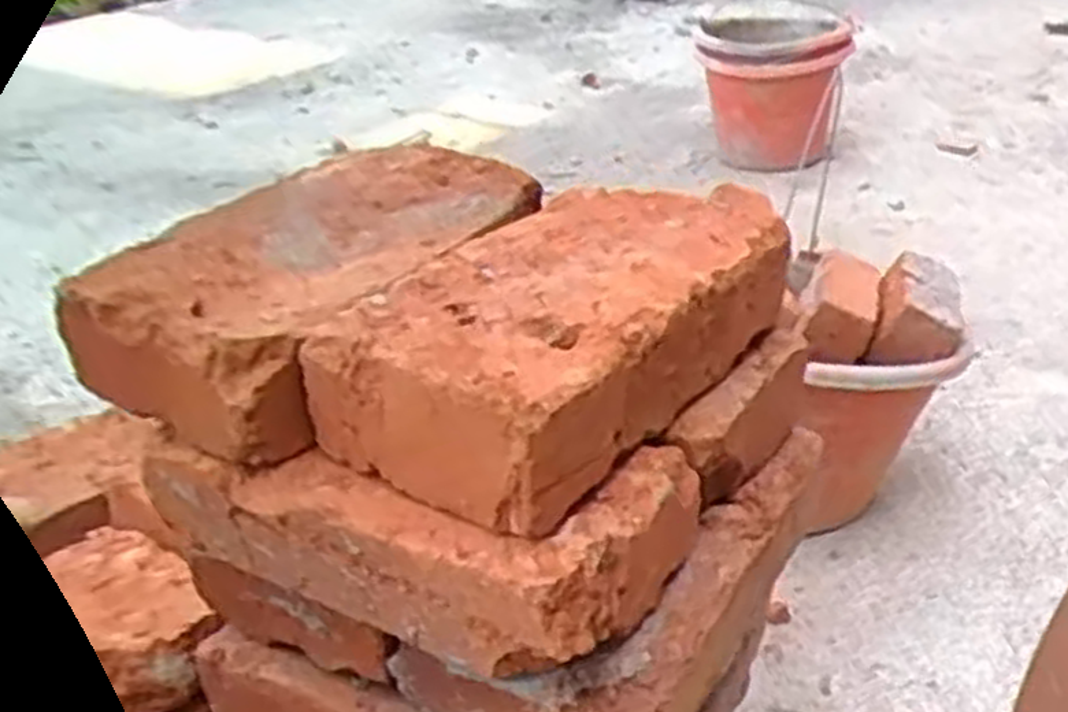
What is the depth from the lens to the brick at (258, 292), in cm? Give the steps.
Opposite edges: (96, 395), (539, 183)
Actual size across the line of sight ≈ 20.3 cm
Size in pixels = √((539 - 96)² + (395 - 183)²) = 491 px
Focal length ≈ 1080 px
Distance = focal length · actual size / size in pixels = 1080 · 20.3 / 491 = 44.7 cm
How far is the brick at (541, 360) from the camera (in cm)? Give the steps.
Opposite edges: (325, 453), (769, 201)
Actual size across the line of sight ≈ 20.3 cm
Size in pixels = √((769 - 325)² + (453 - 201)²) = 511 px
Distance = focal length · actual size / size in pixels = 1080 · 20.3 / 511 = 42.9 cm
